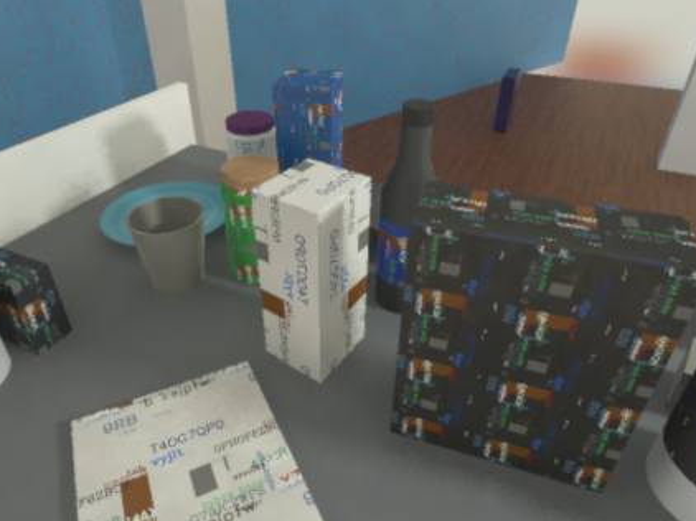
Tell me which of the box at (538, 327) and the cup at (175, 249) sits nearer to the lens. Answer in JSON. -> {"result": "box"}
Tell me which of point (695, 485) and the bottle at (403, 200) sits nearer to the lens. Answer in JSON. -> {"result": "point (695, 485)"}
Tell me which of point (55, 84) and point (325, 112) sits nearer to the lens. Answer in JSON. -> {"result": "point (325, 112)"}
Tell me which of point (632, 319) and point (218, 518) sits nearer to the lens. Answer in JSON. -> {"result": "point (632, 319)"}
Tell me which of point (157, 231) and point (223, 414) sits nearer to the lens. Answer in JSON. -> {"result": "point (223, 414)"}
